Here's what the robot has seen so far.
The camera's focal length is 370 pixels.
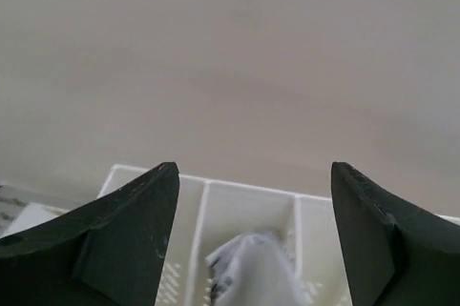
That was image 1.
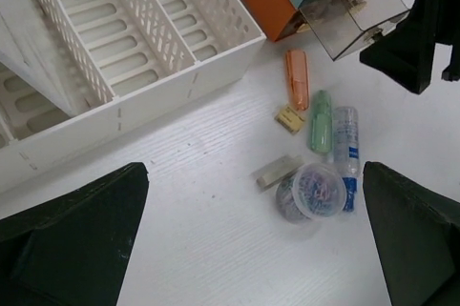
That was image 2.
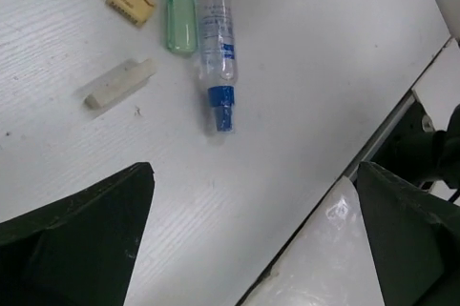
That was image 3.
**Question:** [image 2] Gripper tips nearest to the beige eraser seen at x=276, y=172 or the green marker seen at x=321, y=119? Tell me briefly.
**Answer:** Go with the beige eraser.

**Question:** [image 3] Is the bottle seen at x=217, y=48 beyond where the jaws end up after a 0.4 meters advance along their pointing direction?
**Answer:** no

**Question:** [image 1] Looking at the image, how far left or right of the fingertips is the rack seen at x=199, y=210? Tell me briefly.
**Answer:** Roughly 0.05 meters left.

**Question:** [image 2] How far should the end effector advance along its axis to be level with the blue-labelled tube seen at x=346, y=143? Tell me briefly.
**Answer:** About 0.19 meters.

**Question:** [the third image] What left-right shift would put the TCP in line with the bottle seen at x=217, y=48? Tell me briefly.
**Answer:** 0.04 meters left, roughly.

